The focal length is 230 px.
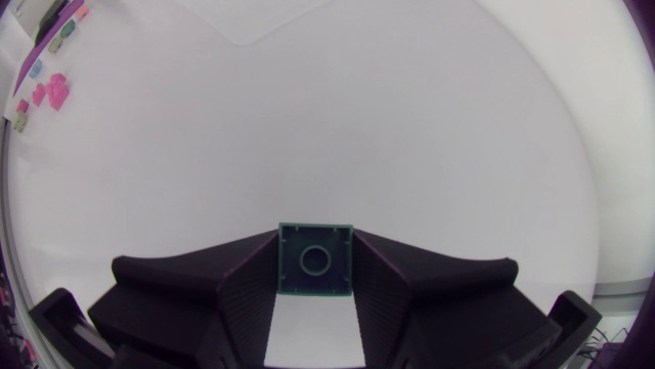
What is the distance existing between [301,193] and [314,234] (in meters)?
0.063

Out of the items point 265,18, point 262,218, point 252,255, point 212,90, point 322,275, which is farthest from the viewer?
point 265,18

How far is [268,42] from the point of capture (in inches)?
7.34

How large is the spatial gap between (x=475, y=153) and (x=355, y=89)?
12.3 cm

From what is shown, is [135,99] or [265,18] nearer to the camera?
[135,99]

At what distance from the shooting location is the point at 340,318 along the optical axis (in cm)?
13.4

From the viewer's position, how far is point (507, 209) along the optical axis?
0.543 ft

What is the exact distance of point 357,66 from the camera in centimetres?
18.8

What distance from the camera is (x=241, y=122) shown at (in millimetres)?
163

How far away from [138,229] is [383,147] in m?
0.198

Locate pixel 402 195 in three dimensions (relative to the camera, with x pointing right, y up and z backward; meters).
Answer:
(0.061, -0.016, -0.160)

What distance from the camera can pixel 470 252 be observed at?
0.152 metres

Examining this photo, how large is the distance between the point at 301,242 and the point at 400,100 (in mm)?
148

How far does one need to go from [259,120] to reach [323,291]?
0.412 feet

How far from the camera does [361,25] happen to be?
0.670 feet

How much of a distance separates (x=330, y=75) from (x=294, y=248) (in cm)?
14.5

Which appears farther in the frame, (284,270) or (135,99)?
(135,99)

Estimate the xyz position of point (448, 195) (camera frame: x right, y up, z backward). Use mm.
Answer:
(103, -18, -163)

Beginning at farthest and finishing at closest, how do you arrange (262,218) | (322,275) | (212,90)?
(212,90)
(262,218)
(322,275)

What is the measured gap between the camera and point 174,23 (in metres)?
0.188

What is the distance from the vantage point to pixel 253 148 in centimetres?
15.9

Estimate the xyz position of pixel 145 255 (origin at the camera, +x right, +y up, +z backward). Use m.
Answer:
(-0.128, -0.062, -0.130)

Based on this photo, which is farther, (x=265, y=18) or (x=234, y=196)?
(x=265, y=18)
